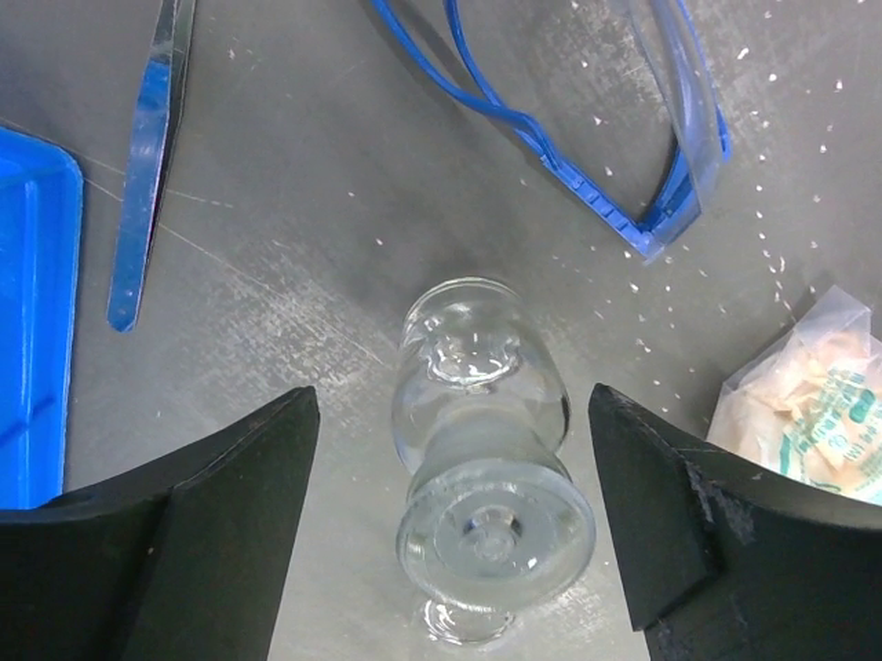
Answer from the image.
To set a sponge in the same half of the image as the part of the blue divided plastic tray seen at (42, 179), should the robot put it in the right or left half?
Left
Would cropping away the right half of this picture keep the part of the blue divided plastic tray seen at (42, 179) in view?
Yes
